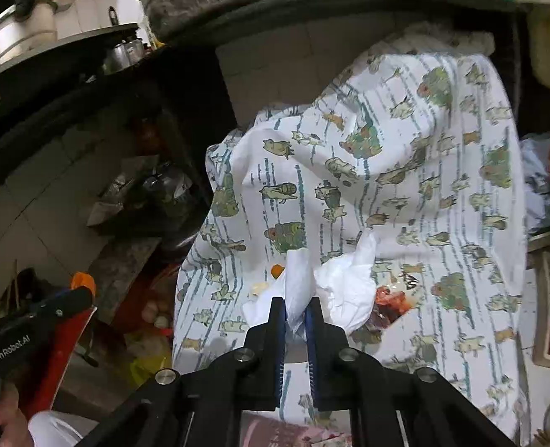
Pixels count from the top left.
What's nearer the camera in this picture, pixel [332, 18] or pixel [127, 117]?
It's pixel [332, 18].
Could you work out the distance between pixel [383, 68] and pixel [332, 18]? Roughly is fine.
About 37 centimetres, straight-line.
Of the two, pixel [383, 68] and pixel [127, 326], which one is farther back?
The more distant is pixel [127, 326].
